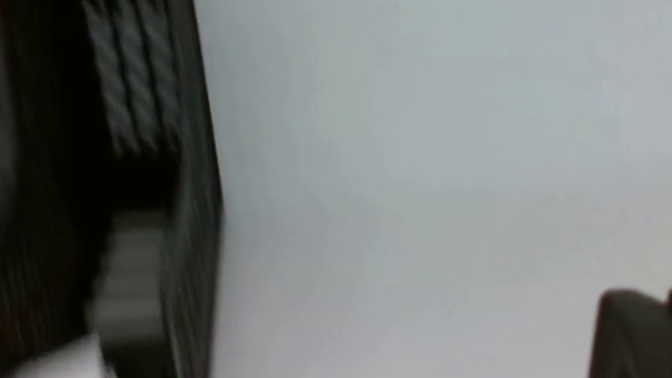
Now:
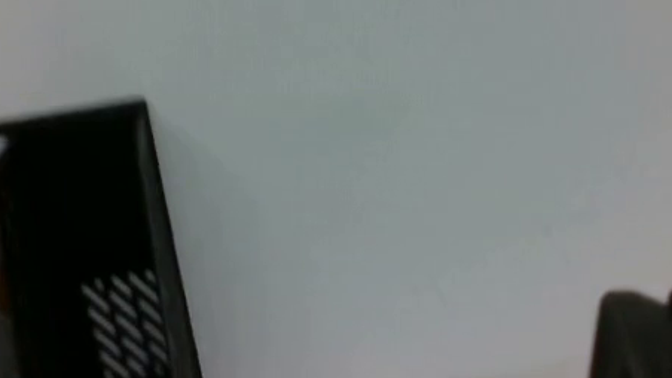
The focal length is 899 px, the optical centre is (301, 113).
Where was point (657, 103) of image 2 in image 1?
out of view
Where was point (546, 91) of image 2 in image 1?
out of view
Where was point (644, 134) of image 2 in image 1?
out of view
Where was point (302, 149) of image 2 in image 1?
out of view
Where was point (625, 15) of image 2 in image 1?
out of view
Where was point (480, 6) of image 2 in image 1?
out of view
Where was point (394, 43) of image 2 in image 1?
out of view
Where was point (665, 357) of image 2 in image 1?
on the gripper
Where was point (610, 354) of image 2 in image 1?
on the gripper
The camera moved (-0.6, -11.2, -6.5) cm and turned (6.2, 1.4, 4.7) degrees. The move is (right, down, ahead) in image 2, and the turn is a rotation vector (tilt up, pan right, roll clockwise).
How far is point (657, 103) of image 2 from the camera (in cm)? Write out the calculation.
Same point in image 1: out of view, so can't triangulate
Depth by eye ~ 61.6 cm
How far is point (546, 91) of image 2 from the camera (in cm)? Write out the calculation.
Same point in image 1: out of view, so can't triangulate
Depth by eye ~ 60.7 cm
